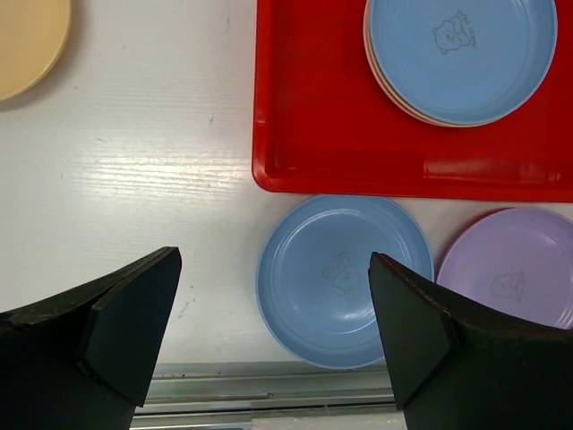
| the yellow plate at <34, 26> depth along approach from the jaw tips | 281 mm. |
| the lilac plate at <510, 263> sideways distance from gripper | Right: 281 mm. |
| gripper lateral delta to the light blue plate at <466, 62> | Right: 197 mm. |
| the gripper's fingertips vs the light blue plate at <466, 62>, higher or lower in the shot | Lower. |
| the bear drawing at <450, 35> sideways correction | Right: 179 mm. |
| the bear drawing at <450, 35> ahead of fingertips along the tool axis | 307 mm. |
